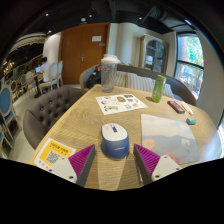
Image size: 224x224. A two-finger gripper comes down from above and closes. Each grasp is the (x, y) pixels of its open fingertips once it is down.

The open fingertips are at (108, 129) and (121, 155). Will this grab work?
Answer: No

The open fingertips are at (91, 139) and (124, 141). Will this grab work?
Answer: No

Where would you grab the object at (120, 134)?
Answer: [[97, 141], [130, 140]]

